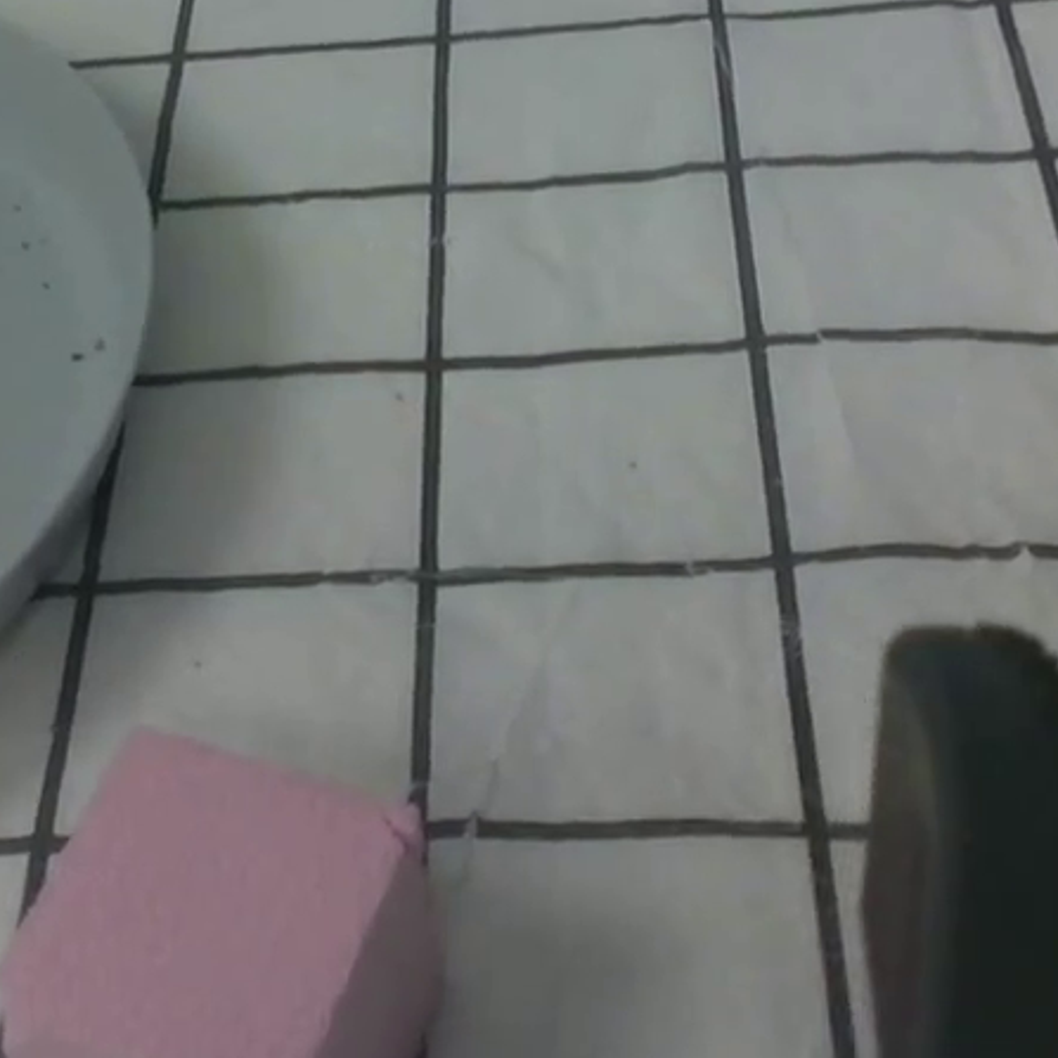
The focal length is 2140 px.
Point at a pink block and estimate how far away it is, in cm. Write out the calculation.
Location: (216, 919)
Opposite edges: (31, 906), (434, 906)
Apparent size = 434 - 31 = 403 px
Actual size ≈ 4.3 cm
Distance = focal length × actual size / apparent size = 2140 × 4.3 / 403 = 22.8 cm
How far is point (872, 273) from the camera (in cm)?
32.2
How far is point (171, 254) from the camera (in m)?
0.344
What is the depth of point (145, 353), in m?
0.329
